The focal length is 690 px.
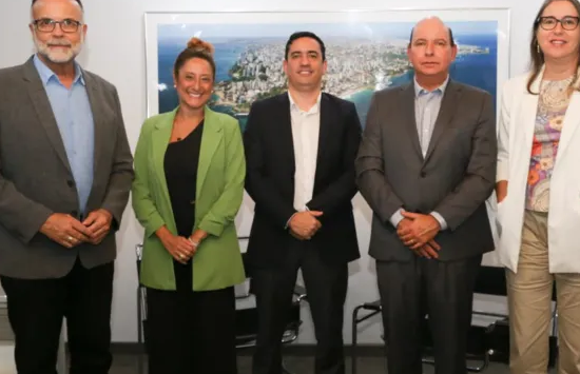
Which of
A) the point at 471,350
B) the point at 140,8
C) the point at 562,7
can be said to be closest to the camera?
the point at 562,7

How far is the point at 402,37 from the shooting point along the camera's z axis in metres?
4.18

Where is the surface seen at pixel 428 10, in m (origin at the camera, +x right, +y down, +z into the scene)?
(0.84, -1.08, 4.16)

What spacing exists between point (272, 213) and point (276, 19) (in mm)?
1779

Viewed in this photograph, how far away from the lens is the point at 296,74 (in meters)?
2.92

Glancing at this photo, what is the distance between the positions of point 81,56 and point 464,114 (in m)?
2.59

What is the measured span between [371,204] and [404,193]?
138 millimetres

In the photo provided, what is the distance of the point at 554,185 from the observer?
2.52 meters

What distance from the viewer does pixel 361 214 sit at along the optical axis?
14.0ft

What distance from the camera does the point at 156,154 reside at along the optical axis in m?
2.79

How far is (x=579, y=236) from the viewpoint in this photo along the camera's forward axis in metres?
2.49

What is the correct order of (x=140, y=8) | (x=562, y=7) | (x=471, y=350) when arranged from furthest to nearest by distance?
(x=140, y=8) > (x=471, y=350) > (x=562, y=7)

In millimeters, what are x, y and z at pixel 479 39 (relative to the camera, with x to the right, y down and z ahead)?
(1144, -892, 4128)

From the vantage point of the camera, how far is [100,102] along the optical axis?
8.88ft

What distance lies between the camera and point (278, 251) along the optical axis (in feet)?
9.49

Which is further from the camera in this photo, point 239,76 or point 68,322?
point 239,76

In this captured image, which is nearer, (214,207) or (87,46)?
(214,207)

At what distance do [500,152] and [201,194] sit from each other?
1212mm

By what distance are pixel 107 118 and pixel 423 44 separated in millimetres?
1280

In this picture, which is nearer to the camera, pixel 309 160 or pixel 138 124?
pixel 309 160

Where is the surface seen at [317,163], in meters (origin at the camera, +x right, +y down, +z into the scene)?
(0.12, -0.10, 2.91)

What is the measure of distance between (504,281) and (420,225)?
1.17m

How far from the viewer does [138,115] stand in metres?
4.31
